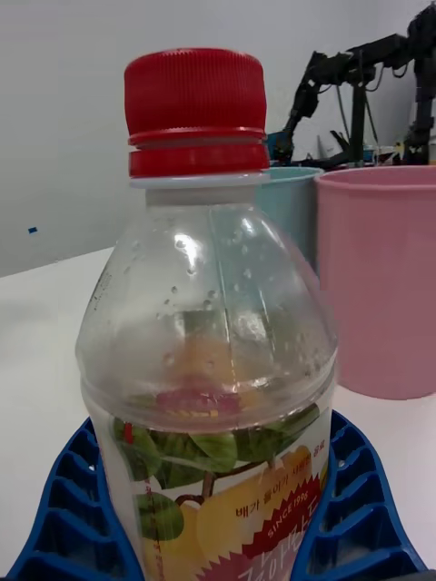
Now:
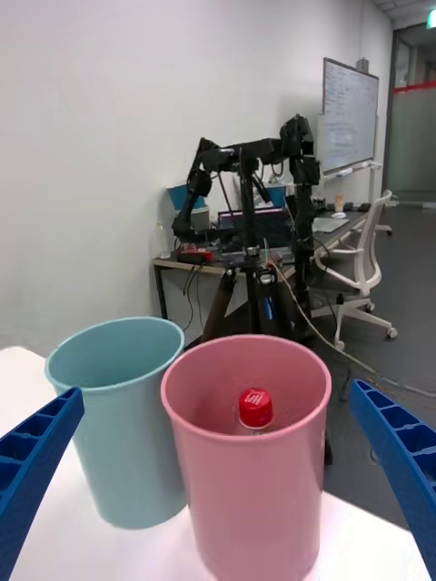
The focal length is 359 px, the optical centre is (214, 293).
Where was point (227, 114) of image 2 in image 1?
hidden
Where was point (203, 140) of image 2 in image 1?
[315, 54]
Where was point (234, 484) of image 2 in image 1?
[396, 249]
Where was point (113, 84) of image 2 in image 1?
[213, 25]
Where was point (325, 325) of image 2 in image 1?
hidden
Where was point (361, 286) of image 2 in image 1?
out of view
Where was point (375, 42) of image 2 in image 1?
out of view
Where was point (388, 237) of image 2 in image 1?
out of view
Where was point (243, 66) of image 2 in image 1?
[343, 16]
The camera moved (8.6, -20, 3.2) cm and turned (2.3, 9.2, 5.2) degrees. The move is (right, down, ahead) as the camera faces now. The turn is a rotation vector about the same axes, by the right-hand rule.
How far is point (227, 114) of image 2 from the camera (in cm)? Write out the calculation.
Match in image 1: hidden, so can't triangulate
Depth by eye ≈ 232.4 cm
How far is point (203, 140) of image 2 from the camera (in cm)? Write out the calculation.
Match in image 1: (315, 54)
Lens distortion: too large to triangulate
Depth by eye ≈ 97.8 cm
